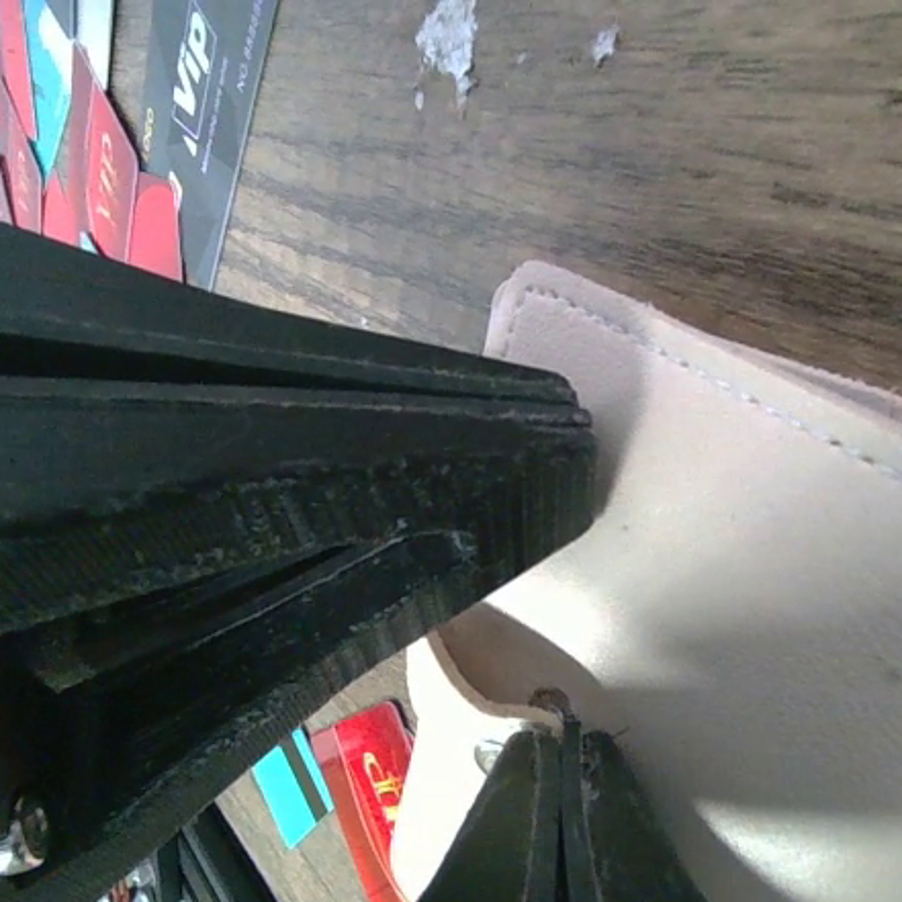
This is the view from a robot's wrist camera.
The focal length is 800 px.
- gripper lateral delta to the black VIP card at (x=207, y=41): left 7.6 cm
- L/R of the pale stitched wallet w.r.t. gripper: right
- Hand cam up/down from the gripper axis for the pale stitched wallet: up
